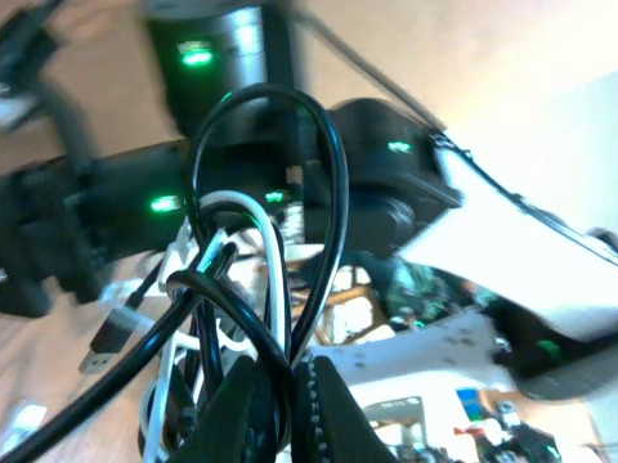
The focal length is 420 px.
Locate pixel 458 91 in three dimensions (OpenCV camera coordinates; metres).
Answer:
(0.284, -0.266, 0.809)

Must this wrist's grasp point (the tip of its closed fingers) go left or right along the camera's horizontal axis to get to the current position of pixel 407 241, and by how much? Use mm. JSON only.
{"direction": "right", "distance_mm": 60}

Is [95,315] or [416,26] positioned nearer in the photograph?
[95,315]

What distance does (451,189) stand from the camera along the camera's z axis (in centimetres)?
23.3

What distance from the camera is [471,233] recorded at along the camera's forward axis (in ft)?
0.82

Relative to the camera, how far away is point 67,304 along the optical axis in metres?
0.40

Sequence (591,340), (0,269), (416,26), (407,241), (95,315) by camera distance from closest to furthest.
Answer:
1. (0,269)
2. (407,241)
3. (591,340)
4. (95,315)
5. (416,26)

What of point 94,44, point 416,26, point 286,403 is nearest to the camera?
point 286,403

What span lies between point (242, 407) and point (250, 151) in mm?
155

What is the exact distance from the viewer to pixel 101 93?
53.9 cm

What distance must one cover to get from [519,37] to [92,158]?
2.554 ft

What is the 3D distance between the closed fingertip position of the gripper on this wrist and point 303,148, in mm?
134

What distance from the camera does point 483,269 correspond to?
10.83 inches

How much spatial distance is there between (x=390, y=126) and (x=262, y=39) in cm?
9.4

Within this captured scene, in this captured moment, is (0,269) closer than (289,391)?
No

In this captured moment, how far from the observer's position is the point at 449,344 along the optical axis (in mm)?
393

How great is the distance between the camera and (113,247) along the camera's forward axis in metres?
0.21

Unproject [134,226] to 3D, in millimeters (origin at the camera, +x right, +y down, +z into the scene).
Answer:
(-88, -2, 207)

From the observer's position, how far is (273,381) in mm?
86

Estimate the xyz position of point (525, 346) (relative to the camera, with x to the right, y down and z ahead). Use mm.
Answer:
(179, 96, 354)

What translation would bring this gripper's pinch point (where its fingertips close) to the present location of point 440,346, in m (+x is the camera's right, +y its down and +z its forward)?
(0.129, 0.074, 0.301)

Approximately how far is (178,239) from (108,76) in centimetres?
46.2

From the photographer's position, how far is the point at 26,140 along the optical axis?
41.2 centimetres

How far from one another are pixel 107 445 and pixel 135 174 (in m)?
0.32

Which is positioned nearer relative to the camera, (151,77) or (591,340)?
(591,340)

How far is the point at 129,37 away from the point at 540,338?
677 mm

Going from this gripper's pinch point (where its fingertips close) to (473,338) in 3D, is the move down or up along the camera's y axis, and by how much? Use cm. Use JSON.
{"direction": "down", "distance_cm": 6.3}
